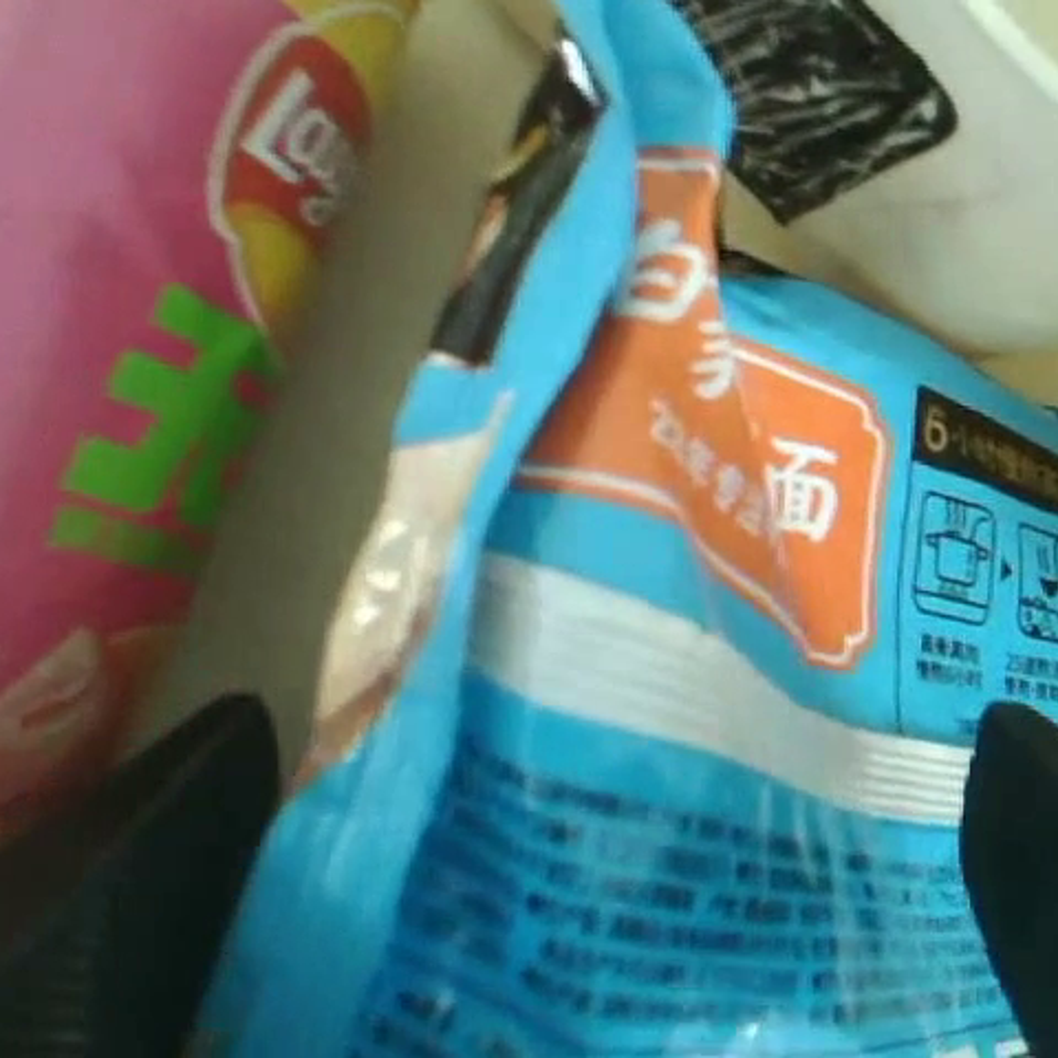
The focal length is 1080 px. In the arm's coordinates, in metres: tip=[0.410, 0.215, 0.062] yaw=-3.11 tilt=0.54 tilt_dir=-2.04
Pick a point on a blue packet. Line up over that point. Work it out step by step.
Blue packet: at (671, 840)
Spot straight below the gripper: (639, 771)
Offset right in the image: about -0.005 m (measured parallel to the ground, though from here the point appears right of the landing spot)
Offset up in the image: about -0.002 m
Image right, in the arm's axes = (cos(yaw), sin(yaw)) = (cos(-3.11), sin(-3.11)) = (-1.000, -0.032)
Image up, in the arm's axes = (-sin(yaw), cos(yaw)) = (0.032, -1.000)
Move = offset right * image right + offset up * image up = -0.005 * (-1.000, -0.032) + (-0.002) * (0.032, -1.000) = (0.005, 0.002) m
Target = tip + move = (0.410, 0.215) + (0.005, 0.002) = (0.415, 0.217) m
Distance to move = sqrt(0.005^2 + 0.002^2) = 0.005 m
Lined up to begin with (within 0.02 m)? 0.005 < 0.02, so yes
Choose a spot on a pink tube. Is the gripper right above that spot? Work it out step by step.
Pink tube: at (95, 329)
Spot straight below the gripper: (639, 771)
Offset right in the image: about -0.058 m
Offset up in the image: about 0.045 m
Image right, in the arm's axes = (cos(yaw), sin(yaw)) = (cos(-3.11), sin(-3.11)) = (-1.000, -0.032)
Image up, in the arm's axes = (-sin(yaw), cos(yaw)) = (0.032, -1.000)
Move = offset right * image right + offset up * image up = -0.058 * (-1.000, -0.032) + 0.045 * (0.032, -1.000) = (0.059, -0.043) m
Target = tip + move = (0.410, 0.215) + (0.059, -0.043) = (0.469, 0.172) m
Distance to move = sqrt(0.059^2 + (-0.043)^2) = 0.073 m
Lined up (within 0.02 m)? 0.073 >= 0.02, so no
